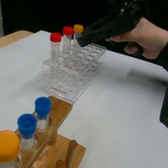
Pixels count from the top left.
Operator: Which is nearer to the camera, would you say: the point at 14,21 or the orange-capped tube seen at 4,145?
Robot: orange-capped tube seen at 4,145
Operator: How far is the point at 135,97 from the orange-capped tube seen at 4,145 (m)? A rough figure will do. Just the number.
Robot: 0.34
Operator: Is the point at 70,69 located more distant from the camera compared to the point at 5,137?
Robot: Yes.
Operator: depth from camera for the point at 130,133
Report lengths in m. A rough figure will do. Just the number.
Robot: 0.32
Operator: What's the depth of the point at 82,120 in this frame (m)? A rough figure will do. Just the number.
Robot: 0.32
